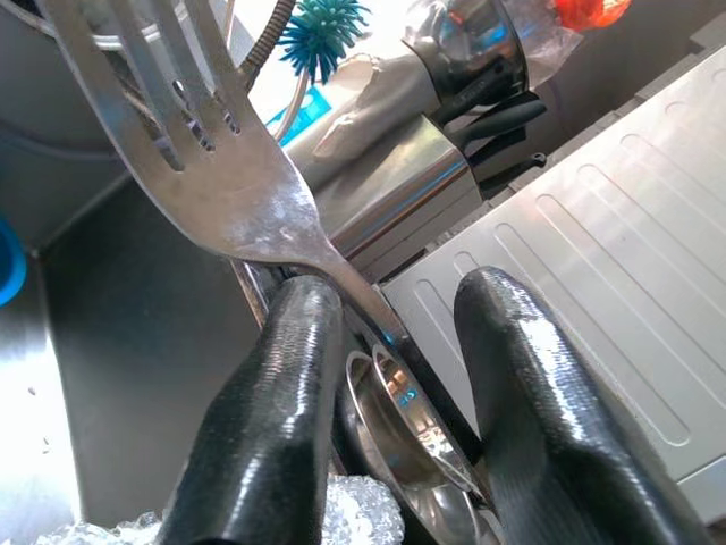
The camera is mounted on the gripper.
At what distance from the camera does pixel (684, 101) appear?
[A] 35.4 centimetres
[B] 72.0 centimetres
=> [B]
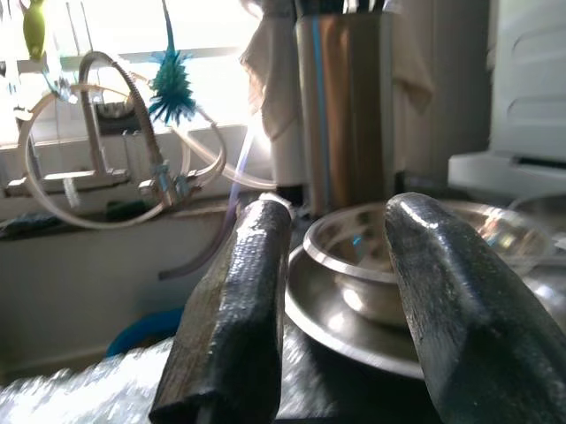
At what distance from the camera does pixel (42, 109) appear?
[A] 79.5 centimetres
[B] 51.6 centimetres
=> [B]
